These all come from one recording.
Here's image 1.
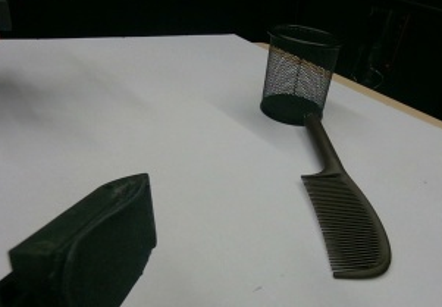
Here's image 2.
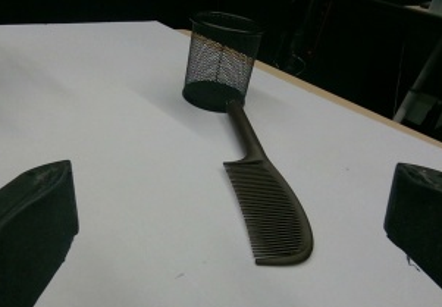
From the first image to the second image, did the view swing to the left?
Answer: no
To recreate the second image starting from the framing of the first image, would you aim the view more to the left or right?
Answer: right
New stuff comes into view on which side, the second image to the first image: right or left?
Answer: left
